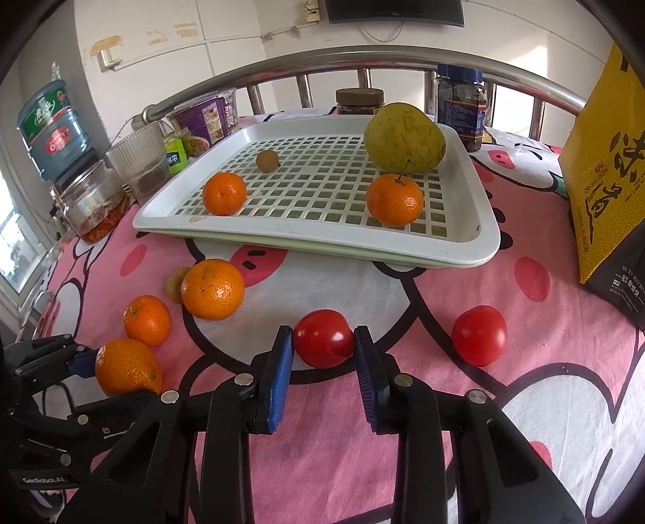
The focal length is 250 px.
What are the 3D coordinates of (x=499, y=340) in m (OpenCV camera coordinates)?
(0.085, 0.034, 0.092)

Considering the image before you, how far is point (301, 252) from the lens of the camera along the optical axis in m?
0.178

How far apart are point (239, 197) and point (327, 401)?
16.2cm

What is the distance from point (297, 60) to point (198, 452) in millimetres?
631

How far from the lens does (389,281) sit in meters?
0.151

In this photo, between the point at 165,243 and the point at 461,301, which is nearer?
the point at 461,301

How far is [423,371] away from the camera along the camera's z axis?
0.111 m

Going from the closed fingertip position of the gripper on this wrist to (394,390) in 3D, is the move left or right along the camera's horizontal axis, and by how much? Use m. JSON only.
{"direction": "right", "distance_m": 0.024}

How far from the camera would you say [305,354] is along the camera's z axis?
11.2cm

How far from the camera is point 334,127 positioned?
29.7cm

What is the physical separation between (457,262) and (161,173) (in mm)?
353

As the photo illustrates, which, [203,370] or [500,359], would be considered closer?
[500,359]

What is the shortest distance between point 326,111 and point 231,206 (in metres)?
0.376

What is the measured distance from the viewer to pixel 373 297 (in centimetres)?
14.5

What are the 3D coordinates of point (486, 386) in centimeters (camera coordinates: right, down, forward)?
(8.5, 6.0, 9.6)

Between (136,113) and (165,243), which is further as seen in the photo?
(136,113)

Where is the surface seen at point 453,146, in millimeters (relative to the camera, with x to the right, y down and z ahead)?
(134, -125, 203)

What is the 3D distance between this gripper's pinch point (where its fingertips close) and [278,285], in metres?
0.051

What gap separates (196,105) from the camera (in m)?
0.278

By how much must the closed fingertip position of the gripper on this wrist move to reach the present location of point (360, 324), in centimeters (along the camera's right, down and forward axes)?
(2.1, -0.6, 0.6)

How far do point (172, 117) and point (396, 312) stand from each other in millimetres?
419

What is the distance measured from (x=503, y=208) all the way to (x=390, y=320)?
166 mm

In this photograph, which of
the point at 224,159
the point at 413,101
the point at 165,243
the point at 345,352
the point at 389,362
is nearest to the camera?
the point at 389,362

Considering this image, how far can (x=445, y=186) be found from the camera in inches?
7.60

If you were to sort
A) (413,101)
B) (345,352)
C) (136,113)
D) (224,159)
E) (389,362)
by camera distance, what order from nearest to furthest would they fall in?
(389,362), (345,352), (224,159), (136,113), (413,101)

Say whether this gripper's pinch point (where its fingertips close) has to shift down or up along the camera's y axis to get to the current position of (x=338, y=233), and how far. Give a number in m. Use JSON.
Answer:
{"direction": "up", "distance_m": 0.056}

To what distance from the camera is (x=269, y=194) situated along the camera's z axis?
217mm
